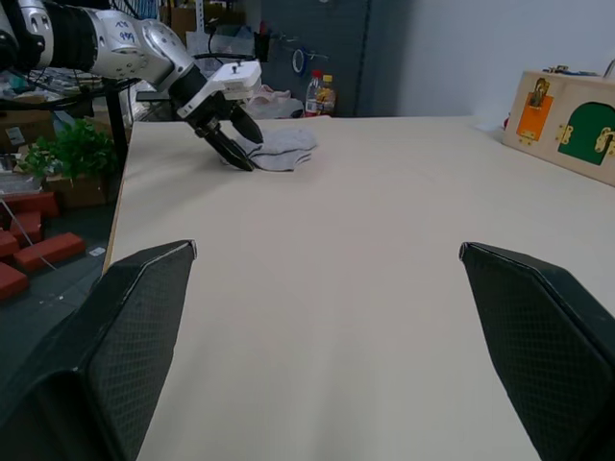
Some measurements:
The range from the camera to pixel x=555, y=422 is 0.065 m.
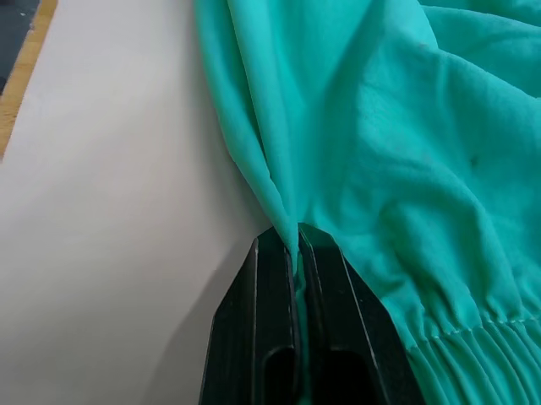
The range from the camera to pixel x=484, y=160 is 0.104 m.
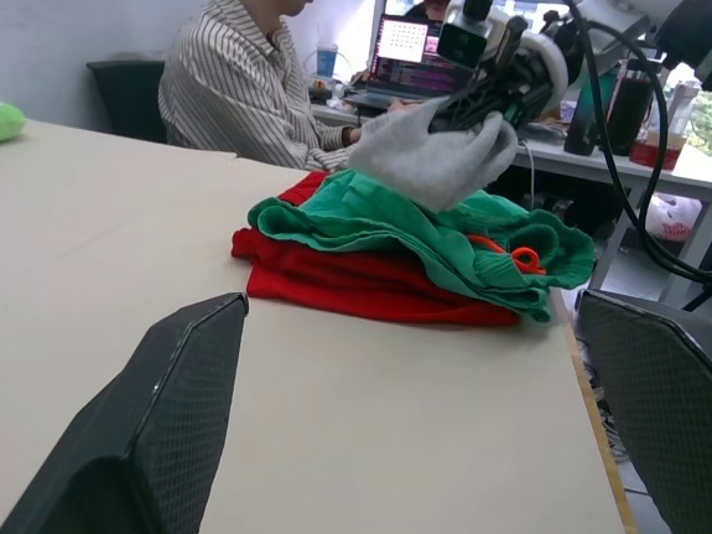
The range from the camera to pixel x=329, y=138 is 1.174 m.
